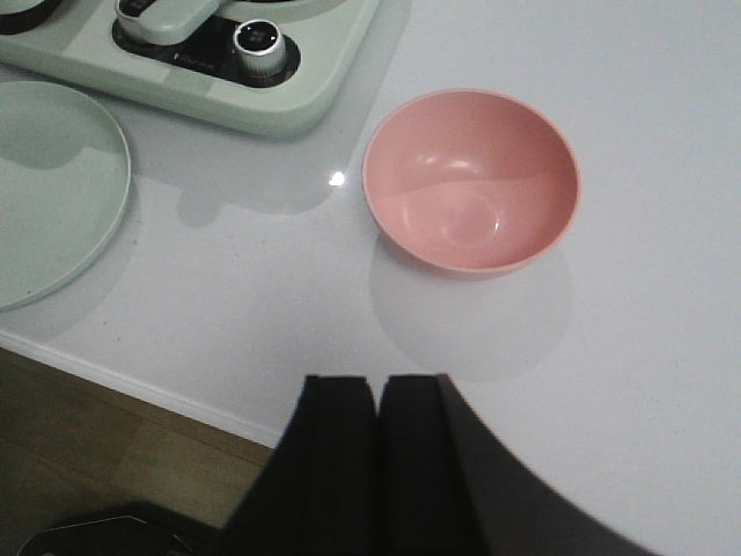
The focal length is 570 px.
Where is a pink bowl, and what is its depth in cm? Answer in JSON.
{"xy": [471, 176], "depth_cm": 40.2}
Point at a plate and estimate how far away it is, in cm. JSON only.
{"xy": [65, 161], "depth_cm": 41.4}
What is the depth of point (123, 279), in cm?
38.2
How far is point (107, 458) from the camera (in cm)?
108.2
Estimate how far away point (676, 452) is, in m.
0.342
